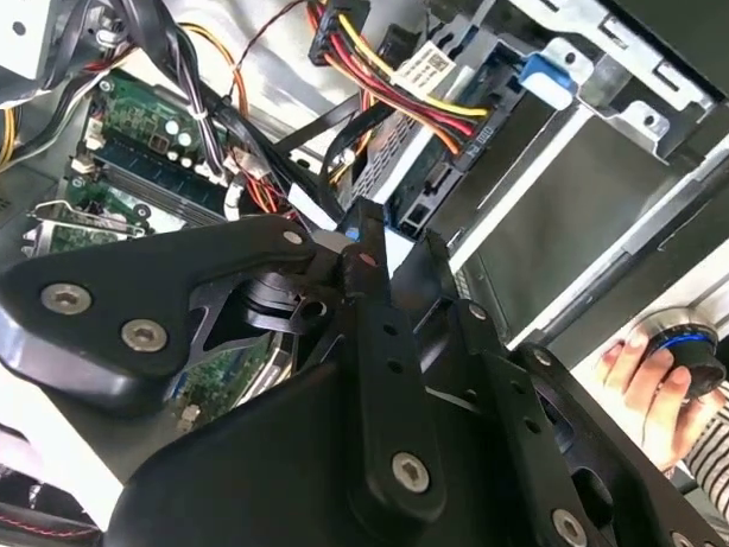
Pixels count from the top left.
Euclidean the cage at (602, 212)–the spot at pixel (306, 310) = 16.3 cm
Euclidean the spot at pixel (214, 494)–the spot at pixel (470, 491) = 3.9 cm
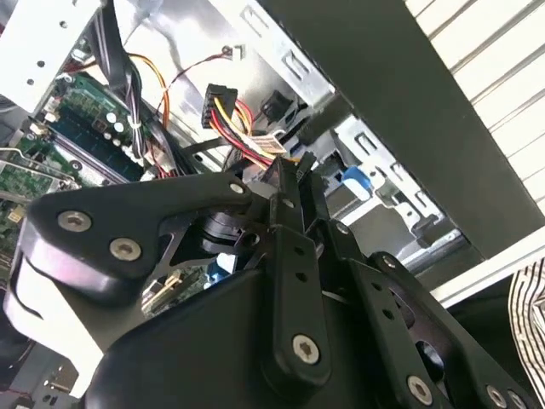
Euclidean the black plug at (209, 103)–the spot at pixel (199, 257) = 9.8 cm
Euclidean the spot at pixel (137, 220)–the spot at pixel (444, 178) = 13.8 cm
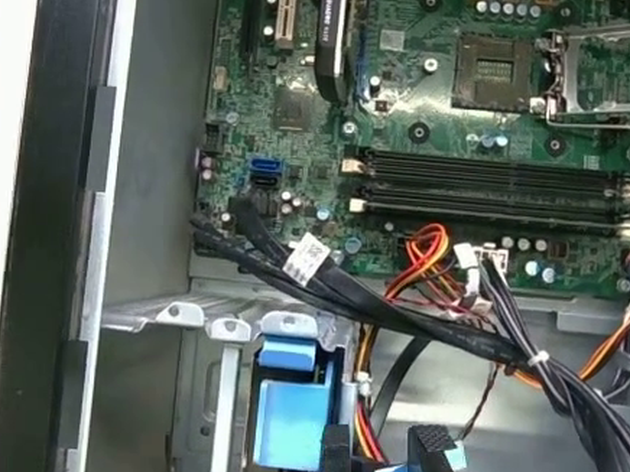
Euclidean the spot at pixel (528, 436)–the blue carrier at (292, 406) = 20.4 cm
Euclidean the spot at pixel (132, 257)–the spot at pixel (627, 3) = 29.0 cm
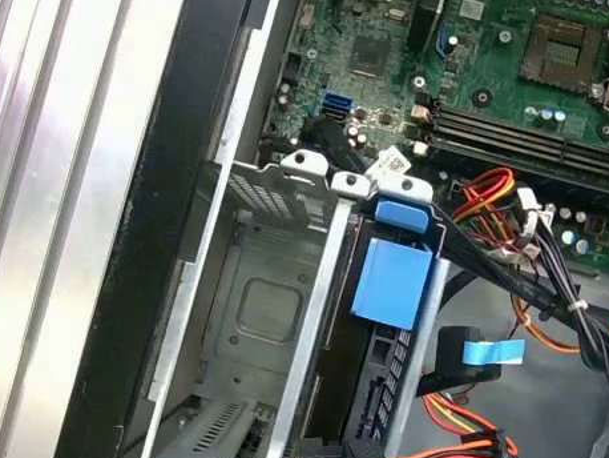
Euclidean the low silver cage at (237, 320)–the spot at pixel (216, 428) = 8.5 cm
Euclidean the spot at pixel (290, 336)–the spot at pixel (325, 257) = 15.8 cm
